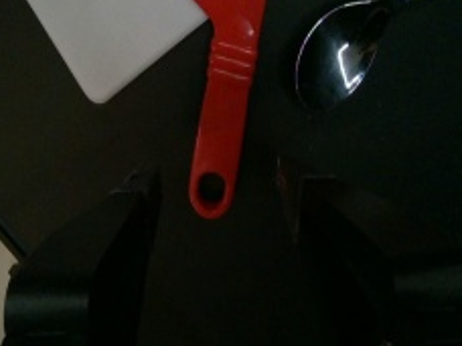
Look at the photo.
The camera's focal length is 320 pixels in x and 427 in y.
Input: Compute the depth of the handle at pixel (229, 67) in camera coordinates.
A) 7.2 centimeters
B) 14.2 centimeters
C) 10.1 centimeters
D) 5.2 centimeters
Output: B
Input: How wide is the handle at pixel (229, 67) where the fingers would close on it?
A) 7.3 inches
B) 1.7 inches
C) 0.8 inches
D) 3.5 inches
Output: C
